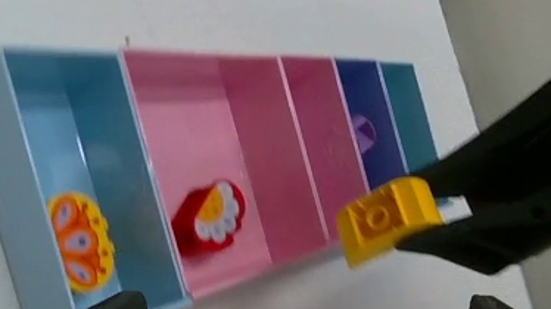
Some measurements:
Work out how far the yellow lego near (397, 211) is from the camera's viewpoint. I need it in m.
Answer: ~0.333 m
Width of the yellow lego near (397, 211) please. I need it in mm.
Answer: ~34 mm
